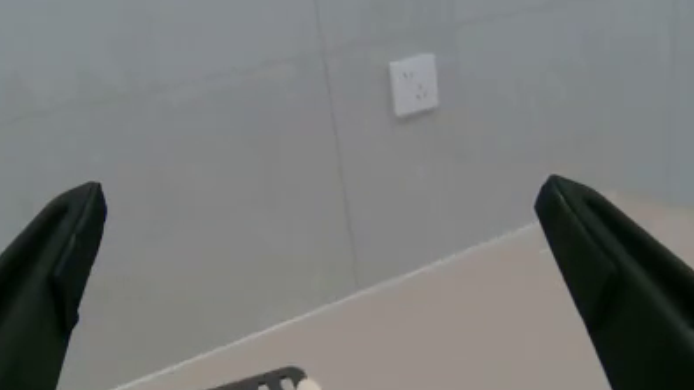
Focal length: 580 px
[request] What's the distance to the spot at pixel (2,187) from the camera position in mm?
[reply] I'd estimate 585 millimeters.
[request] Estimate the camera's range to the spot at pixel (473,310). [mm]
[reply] Its depth is about 773 millimeters.
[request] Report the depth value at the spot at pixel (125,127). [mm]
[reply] 635 millimeters or so.
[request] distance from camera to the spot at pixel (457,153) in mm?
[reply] Roughly 883 millimeters.
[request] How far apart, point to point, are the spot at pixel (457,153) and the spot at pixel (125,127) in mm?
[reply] About 482 millimeters.
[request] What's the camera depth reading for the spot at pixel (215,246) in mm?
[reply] Maybe 724 millimeters.
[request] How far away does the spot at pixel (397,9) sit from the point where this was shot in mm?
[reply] Close to 777 millimeters.
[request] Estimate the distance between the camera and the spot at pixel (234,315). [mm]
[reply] Close to 768 millimeters.
